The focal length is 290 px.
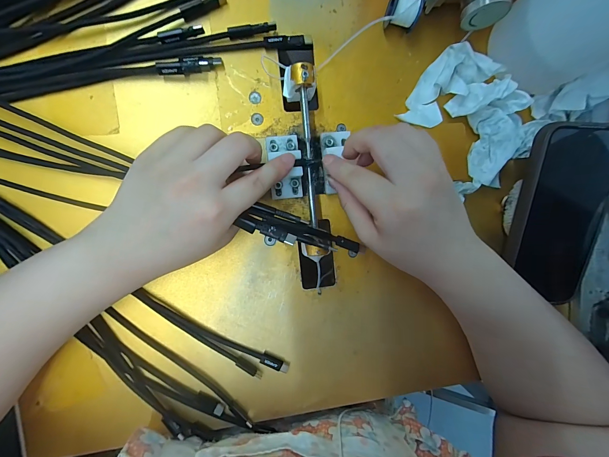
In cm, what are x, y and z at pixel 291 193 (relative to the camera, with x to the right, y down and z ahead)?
(-1.1, -2.9, 24.2)

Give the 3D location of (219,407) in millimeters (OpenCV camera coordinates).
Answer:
(-73, 153, 250)

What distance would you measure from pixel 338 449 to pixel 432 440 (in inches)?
3.03

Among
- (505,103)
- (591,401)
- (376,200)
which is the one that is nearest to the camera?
(376,200)

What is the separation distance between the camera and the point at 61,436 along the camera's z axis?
240mm

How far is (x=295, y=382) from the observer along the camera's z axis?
26.2 cm

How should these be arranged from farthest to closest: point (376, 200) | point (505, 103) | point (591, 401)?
1. point (505, 103)
2. point (591, 401)
3. point (376, 200)

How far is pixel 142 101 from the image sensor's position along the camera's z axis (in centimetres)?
23.9

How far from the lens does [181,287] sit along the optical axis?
0.246 m

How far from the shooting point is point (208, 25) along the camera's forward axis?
0.240 meters

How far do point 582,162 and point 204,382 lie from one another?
1.211 ft

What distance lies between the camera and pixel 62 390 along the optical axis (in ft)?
0.775

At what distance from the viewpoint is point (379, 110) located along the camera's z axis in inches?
10.33

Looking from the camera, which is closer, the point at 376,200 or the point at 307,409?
the point at 376,200

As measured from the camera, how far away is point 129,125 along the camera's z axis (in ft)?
0.778

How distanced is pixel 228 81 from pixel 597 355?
380 millimetres

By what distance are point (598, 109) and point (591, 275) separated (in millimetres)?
154

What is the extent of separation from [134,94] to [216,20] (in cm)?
9.0

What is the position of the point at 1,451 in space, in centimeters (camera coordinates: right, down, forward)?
(-23.8, 17.6, 23.0)

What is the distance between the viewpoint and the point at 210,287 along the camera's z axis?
25.0cm

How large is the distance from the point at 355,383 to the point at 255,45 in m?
0.311

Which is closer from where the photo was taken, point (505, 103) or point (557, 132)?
point (557, 132)
